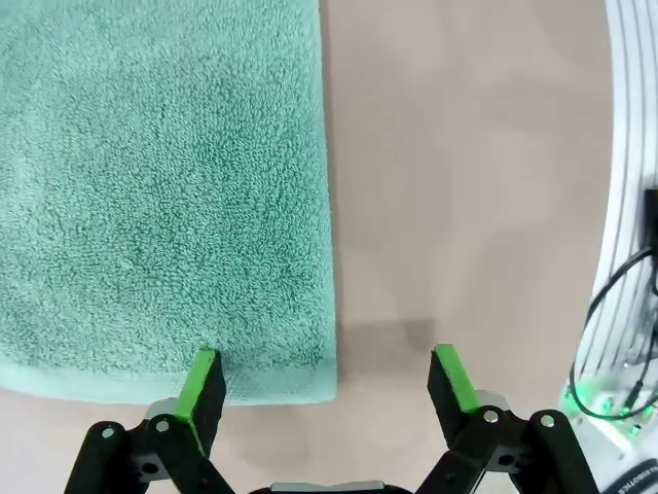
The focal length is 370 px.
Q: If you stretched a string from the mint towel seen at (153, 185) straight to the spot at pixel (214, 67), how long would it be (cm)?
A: 4.8 cm
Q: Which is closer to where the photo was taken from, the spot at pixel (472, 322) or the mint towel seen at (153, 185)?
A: The mint towel seen at (153, 185)
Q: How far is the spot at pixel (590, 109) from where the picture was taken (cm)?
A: 12.9 cm
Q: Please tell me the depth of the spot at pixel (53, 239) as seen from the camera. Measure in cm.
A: 12.6 cm
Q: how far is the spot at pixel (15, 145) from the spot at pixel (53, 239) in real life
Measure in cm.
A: 4.5 cm
